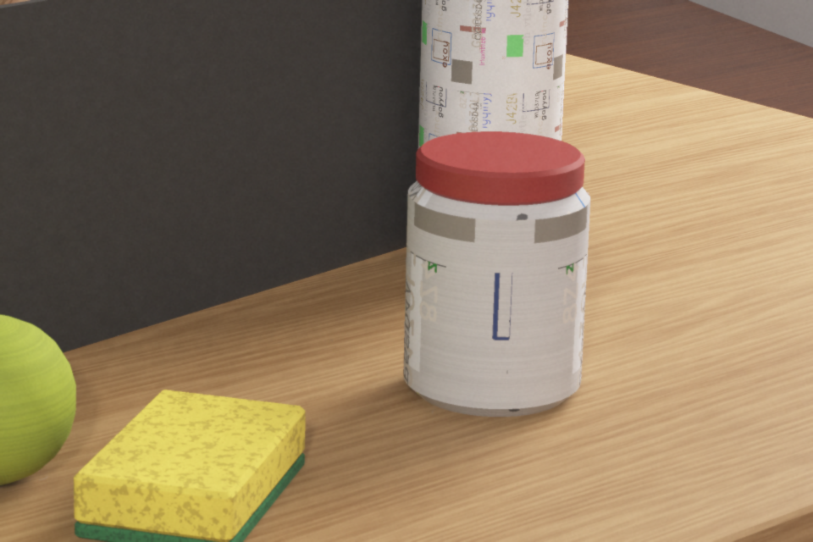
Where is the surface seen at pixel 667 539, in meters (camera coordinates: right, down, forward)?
(0.103, 0.106, 0.929)

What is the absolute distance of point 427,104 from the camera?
4.044ft

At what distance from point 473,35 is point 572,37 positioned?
14.238 ft

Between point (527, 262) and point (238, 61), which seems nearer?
point (527, 262)

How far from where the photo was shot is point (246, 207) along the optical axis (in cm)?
118.8

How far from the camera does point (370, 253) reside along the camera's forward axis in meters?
1.27

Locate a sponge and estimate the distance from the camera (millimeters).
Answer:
(190,471), 914 millimeters

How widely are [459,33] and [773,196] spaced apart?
29.0 cm

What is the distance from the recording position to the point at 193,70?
113.9 centimetres

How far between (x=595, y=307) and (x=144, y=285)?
231 mm

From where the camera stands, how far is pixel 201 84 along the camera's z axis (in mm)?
1146

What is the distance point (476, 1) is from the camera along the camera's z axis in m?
1.20

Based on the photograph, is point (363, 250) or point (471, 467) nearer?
point (471, 467)

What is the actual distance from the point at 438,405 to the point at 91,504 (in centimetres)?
20.3

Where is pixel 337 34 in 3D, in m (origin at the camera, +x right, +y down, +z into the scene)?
(-0.035, -0.122, 1.211)

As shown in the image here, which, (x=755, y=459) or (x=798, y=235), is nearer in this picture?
(x=755, y=459)

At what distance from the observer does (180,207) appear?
1.15 meters

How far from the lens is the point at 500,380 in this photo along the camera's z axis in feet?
3.41
